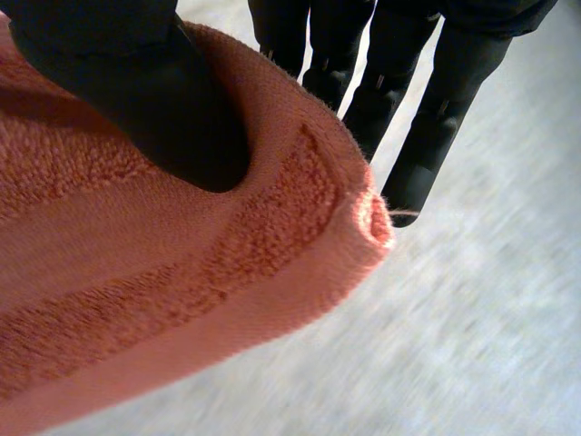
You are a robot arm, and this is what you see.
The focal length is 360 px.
Question: Find the distance between pixel <357, 387> and the camera. (in centimeters)
Answer: 55.3 centimeters.

Question: Give the 3D distance separating pixel <319, 360> and pixel <484, 244>. (in centimeters)
Answer: 40.3 centimeters.

Question: Does pixel <222, 410> sit beyond the 70 centimeters mark from the camera?
Answer: No.

Question: am i right that pixel <484, 244> is further from camera than pixel <319, 360>
Answer: Yes.

Question: Tell me which of pixel <558, 263> and pixel <447, 358> is more distant from the lens.
Answer: Pixel <558, 263>.

